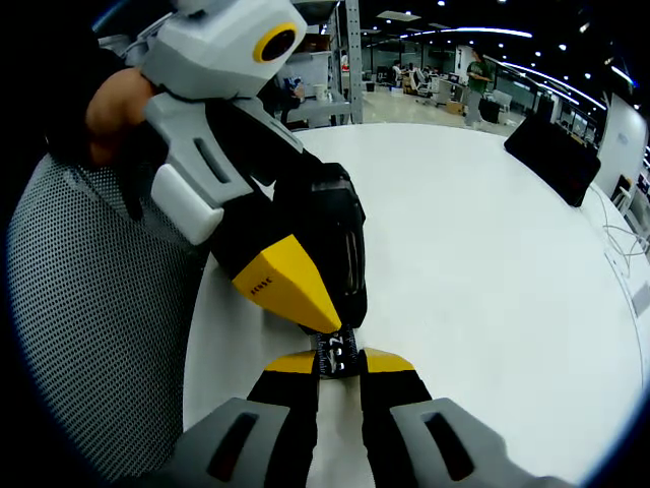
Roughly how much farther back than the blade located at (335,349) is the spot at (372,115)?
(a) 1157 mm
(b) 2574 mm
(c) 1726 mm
b
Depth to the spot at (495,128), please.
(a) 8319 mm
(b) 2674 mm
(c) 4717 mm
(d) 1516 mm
b
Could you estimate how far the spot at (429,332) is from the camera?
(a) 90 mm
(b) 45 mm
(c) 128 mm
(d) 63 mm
c
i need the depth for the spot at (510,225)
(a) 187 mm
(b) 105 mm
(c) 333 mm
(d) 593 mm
a
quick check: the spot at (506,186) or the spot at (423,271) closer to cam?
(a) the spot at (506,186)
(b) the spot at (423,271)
b
